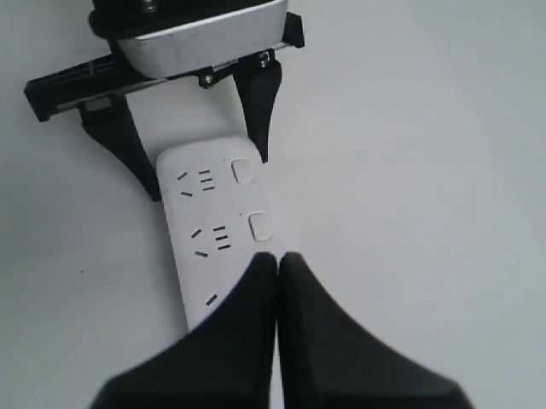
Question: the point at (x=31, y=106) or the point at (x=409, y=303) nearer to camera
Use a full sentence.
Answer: Checking the point at (x=31, y=106) against the point at (x=409, y=303), the one with less depth is the point at (x=31, y=106).

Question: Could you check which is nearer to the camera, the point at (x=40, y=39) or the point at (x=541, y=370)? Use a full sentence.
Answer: Of the point at (x=40, y=39) and the point at (x=541, y=370), the camera is closer to the point at (x=541, y=370).

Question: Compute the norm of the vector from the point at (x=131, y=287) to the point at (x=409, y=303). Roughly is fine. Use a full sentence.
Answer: In the real scene, the point at (x=131, y=287) and the point at (x=409, y=303) are separated by 19 cm, point to point.

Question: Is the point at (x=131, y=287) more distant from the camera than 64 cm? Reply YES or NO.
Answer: NO

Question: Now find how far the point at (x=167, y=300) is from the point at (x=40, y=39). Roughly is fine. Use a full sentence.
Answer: The real-world distance between the point at (x=40, y=39) and the point at (x=167, y=300) is approximately 24 cm.

